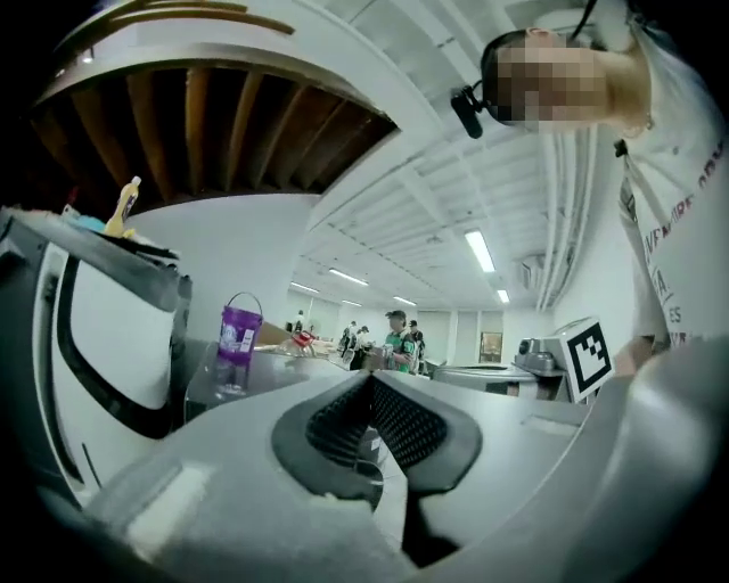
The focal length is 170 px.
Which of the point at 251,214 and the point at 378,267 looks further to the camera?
the point at 378,267

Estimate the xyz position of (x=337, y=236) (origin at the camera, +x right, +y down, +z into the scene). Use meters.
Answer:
(-0.512, -0.911, 2.932)

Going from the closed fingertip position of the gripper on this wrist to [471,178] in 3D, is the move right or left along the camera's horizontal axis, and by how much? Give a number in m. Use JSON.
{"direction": "right", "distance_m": 0.865}

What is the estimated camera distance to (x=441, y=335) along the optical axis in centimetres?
435.6

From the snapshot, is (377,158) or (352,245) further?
(352,245)

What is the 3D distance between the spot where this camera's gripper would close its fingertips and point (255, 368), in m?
0.59

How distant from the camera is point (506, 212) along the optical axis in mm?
1625

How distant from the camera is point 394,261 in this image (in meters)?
3.57

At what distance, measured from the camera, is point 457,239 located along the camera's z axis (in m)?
2.07

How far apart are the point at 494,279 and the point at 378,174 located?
3396 millimetres

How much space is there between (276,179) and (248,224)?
1.715 ft

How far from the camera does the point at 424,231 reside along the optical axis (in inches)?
94.72

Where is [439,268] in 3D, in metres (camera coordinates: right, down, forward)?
(1.497, -0.414, 3.413)

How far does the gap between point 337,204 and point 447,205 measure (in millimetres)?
1301

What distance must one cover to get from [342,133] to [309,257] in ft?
11.07

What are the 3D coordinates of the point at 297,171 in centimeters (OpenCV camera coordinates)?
(-69.3, -117.5, 147.3)

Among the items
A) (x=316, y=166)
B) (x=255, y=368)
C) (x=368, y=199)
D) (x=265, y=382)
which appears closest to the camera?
(x=265, y=382)

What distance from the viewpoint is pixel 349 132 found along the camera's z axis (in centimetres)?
103.8

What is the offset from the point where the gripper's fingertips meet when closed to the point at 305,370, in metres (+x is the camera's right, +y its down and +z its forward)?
(-0.253, 0.279, 0.523)

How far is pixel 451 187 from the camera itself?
1588 millimetres

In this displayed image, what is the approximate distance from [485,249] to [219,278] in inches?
113.93

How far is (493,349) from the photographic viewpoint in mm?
3677

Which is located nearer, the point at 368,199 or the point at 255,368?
the point at 255,368

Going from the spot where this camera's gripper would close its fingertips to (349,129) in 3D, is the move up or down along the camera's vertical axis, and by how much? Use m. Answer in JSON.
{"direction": "up", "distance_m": 1.237}

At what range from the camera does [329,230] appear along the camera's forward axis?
2.80 m

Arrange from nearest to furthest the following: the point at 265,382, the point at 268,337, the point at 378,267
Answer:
the point at 265,382 < the point at 268,337 < the point at 378,267

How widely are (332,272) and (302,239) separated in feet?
7.94
